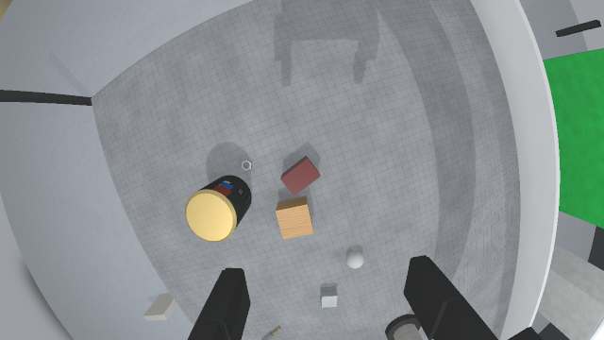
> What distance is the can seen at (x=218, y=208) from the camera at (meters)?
Approximately 0.28 m
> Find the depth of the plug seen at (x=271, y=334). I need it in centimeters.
Approximately 43 cm
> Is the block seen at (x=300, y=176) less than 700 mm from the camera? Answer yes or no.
Yes
